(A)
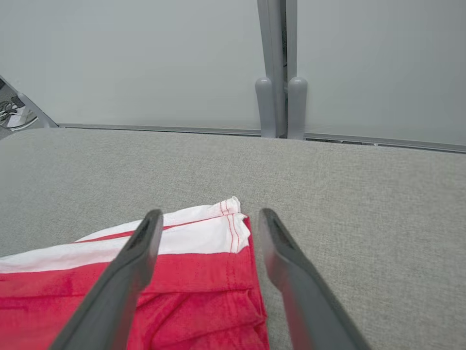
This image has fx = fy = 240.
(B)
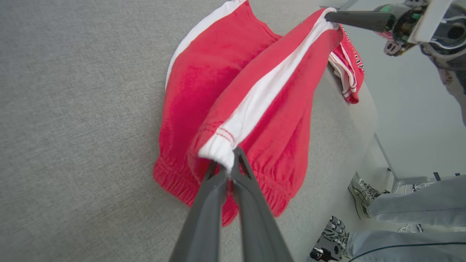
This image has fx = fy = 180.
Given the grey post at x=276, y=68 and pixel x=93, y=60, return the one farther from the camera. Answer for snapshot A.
Pixel x=93, y=60.
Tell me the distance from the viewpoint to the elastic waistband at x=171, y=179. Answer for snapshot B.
Approx. 15.9 centimeters.
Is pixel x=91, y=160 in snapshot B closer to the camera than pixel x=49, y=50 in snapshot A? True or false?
True.
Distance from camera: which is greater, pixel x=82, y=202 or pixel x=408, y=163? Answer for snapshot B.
Pixel x=408, y=163.
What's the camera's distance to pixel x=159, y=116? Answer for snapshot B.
Approx. 17.3 centimeters.
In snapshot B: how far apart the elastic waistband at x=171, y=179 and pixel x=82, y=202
Approx. 6.5 centimeters.
